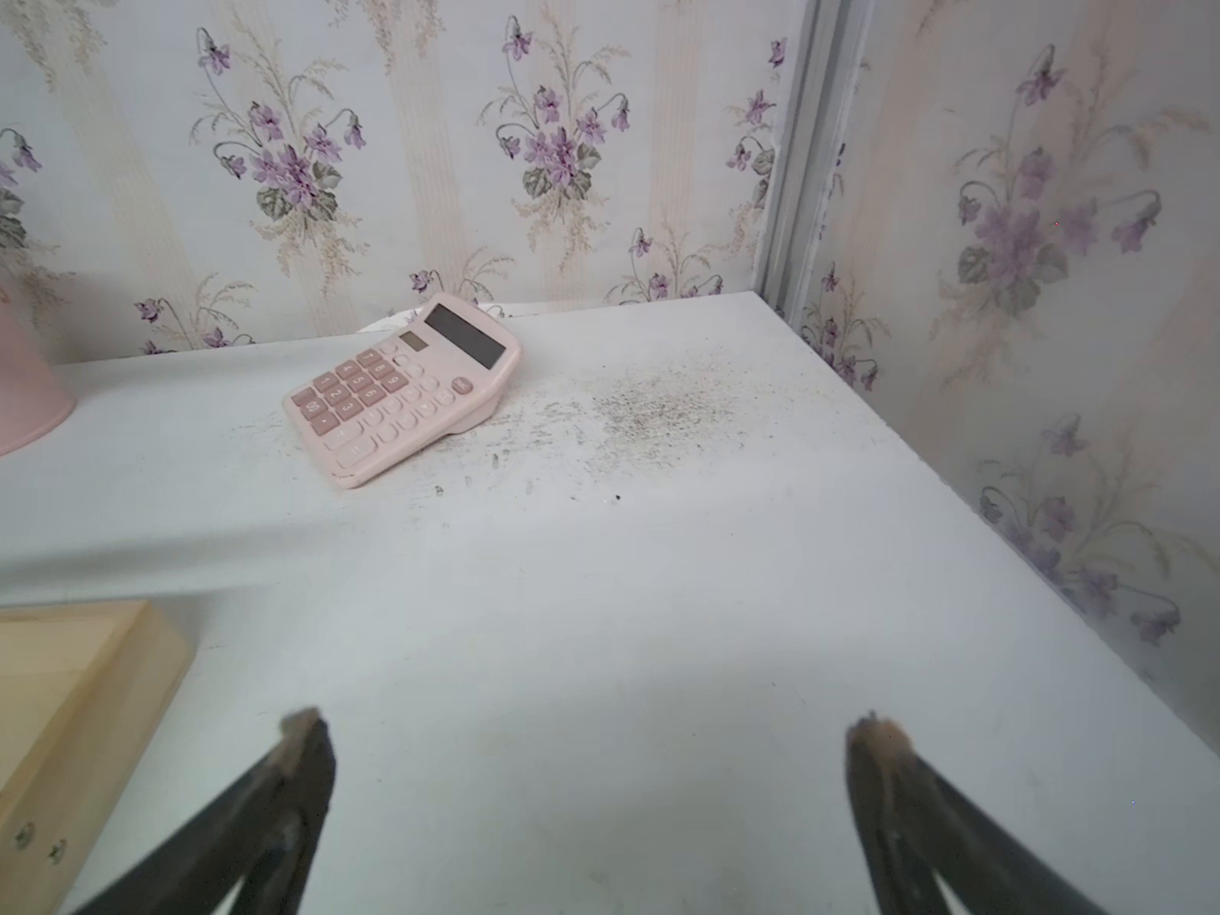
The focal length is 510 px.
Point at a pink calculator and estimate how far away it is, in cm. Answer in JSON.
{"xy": [419, 386], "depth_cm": 34.9}
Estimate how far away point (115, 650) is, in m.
0.190
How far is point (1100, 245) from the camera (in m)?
0.267
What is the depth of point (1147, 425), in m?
0.256
